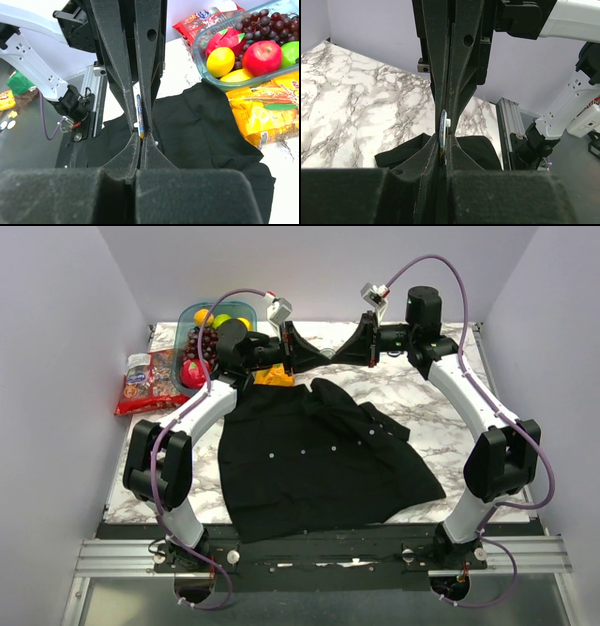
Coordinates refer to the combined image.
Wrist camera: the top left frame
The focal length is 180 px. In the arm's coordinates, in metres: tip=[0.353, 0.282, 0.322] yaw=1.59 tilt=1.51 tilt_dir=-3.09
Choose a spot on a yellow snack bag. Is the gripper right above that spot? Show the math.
Yellow snack bag: at (266, 112)
Spot straight below the gripper: (143, 137)
Error right in the picture ≈ 0.164 m
Error up in the picture ≈ 0.138 m
Picture right, in the arm's axes = (cos(yaw), sin(yaw)) = (cos(1.59), sin(1.59)) = (-0.019, 1.000)
Picture up, in the arm's axes = (-sin(yaw), cos(yaw)) = (-1.000, -0.019)
Move = error right × picture right + error up × picture up = 0.164 × (-0.019, 1.000) + 0.138 × (-1.000, -0.019) = (-0.141, 0.161) m
Target = tip + move = (0.353, 0.282) + (-0.141, 0.161) = (0.212, 0.443) m
Length of the move = √((-0.141)² + 0.161²) = 0.214 m
Lined up (within 0.02 m)? 0.214 ≥ 0.02, so no
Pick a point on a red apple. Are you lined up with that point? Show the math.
Red apple: at (261, 56)
Spot straight below the gripper: (143, 137)
Error right in the picture ≈ 0.187 m
Error up in the picture ≈ 0.246 m
Picture right, in the arm's axes = (cos(yaw), sin(yaw)) = (cos(1.59), sin(1.59)) = (-0.019, 1.000)
Picture up, in the arm's axes = (-sin(yaw), cos(yaw)) = (-1.000, -0.019)
Move = error right × picture right + error up × picture up = 0.187 × (-0.019, 1.000) + 0.246 × (-1.000, -0.019) = (-0.250, 0.182) m
Target = tip + move = (0.353, 0.282) + (-0.250, 0.182) = (0.103, 0.464) m
Length of the move = √((-0.250)² + 0.182²) = 0.309 m
Lined up (within 0.02 m)? 0.309 ≥ 0.02, so no
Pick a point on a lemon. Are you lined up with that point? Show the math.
Lemon: at (220, 61)
Spot straight below the gripper: (143, 137)
Error right in the picture ≈ 0.113 m
Error up in the picture ≈ 0.290 m
Picture right, in the arm's axes = (cos(yaw), sin(yaw)) = (cos(1.59), sin(1.59)) = (-0.019, 1.000)
Picture up, in the arm's axes = (-sin(yaw), cos(yaw)) = (-1.000, -0.019)
Move = error right × picture right + error up × picture up = 0.113 × (-0.019, 1.000) + 0.290 × (-1.000, -0.019) = (-0.292, 0.107) m
Target = tip + move = (0.353, 0.282) + (-0.292, 0.107) = (0.061, 0.389) m
Length of the move = √((-0.292)² + 0.107²) = 0.311 m
Lined up (within 0.02 m)? 0.311 ≥ 0.02, so no
